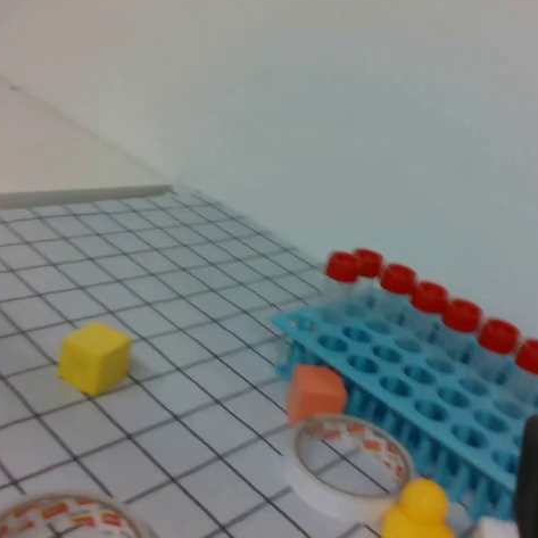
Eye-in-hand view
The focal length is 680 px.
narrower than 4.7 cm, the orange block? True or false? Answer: true
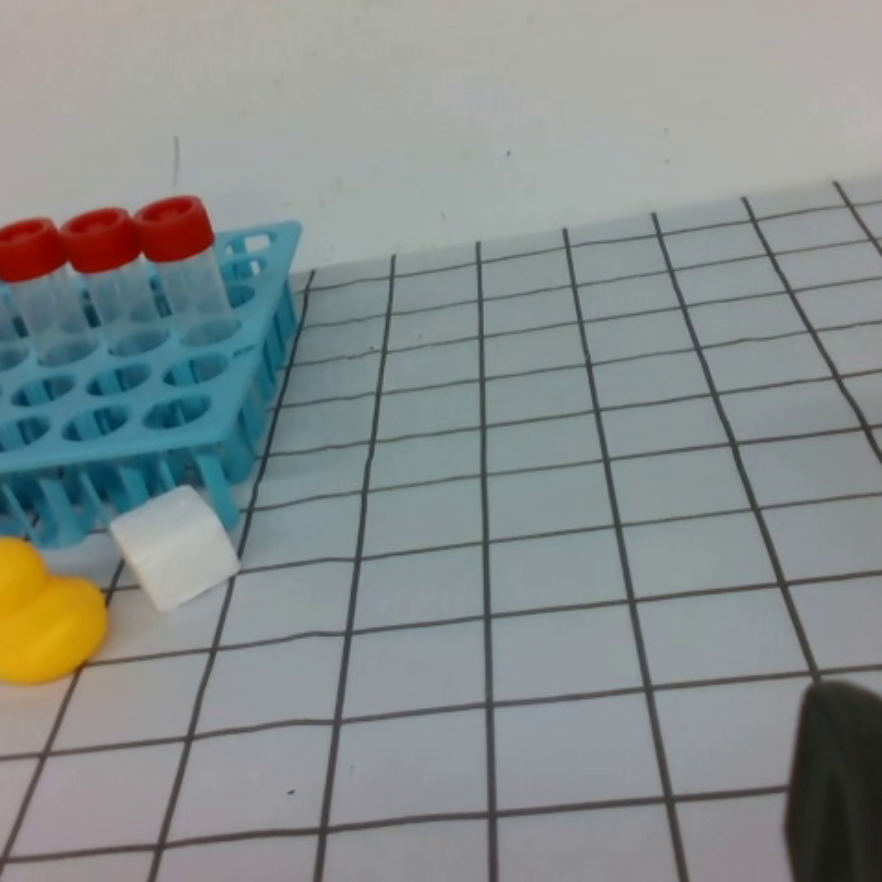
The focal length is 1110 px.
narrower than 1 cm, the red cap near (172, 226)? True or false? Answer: false
